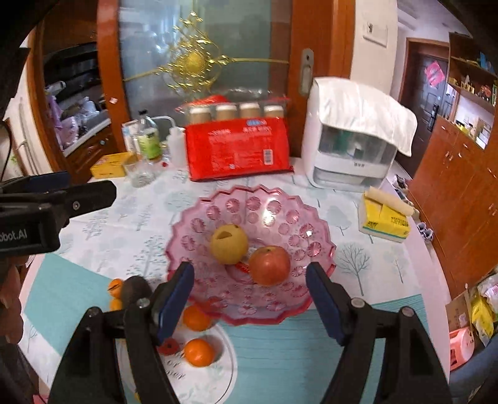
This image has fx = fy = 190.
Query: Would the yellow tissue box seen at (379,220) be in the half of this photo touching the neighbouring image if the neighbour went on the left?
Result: No.
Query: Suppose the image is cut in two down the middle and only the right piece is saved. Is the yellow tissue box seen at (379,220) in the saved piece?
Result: Yes.
